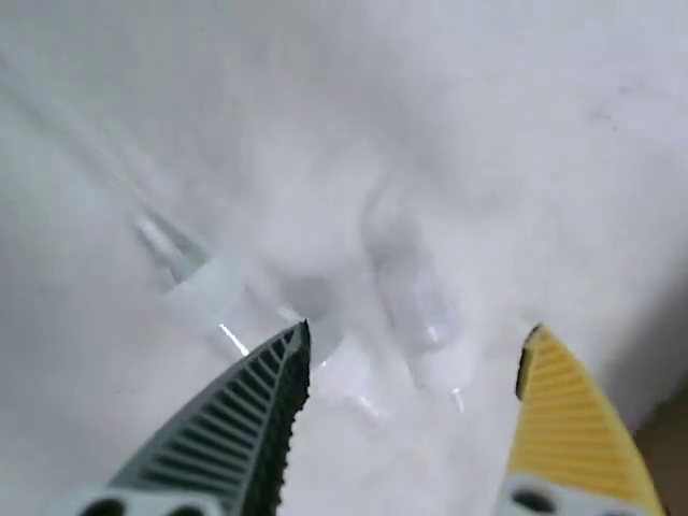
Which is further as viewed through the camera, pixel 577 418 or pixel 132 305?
pixel 132 305

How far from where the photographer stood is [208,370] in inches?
6.71

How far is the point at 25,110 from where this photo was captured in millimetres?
136

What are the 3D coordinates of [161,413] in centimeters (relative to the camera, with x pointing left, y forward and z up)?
(6.7, 17.8, -5.7)

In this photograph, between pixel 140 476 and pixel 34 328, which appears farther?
pixel 34 328

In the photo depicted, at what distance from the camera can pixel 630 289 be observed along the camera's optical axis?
6.38 inches

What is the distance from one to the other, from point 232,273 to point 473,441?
4.37 inches

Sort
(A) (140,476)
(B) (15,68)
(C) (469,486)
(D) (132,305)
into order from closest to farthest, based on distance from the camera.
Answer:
(A) (140,476) < (B) (15,68) < (D) (132,305) < (C) (469,486)

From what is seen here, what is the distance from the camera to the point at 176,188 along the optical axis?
145mm

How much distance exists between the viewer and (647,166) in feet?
0.479

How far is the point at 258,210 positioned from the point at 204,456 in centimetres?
8.0

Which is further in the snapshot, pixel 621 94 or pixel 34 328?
pixel 34 328

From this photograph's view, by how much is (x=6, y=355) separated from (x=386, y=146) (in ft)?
0.481

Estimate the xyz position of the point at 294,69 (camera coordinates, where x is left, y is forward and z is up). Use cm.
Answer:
(1.4, 13.3, 5.2)

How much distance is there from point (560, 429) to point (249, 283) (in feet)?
0.328

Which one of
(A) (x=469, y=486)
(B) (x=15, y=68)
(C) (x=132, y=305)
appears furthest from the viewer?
(A) (x=469, y=486)

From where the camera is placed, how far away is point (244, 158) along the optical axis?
0.142 metres

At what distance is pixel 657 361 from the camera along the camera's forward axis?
0.174 m

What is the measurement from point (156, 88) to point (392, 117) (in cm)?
6.6

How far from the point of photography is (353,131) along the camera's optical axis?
140 mm

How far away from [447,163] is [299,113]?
0.046 meters

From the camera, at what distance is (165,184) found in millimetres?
145

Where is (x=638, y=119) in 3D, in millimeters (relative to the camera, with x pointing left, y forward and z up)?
(-85, 141, 40)
